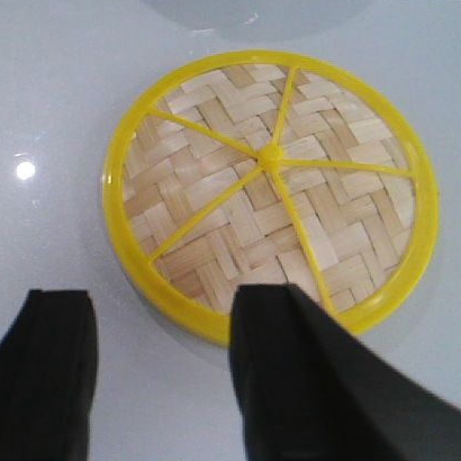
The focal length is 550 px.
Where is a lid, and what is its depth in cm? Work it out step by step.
Pixel: (270, 192)
Endpoints: (103, 208), (434, 181)
Span in pixels = √((434 − 103)² + (208 − 181)²) = 332 px
Physical span ≈ 22.0 cm
Depth = focal length × physical span / span in pixels = 550 × 22.0 / 332 = 36.4 cm
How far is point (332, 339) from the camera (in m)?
0.088
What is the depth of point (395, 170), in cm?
36.6
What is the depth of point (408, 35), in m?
0.455
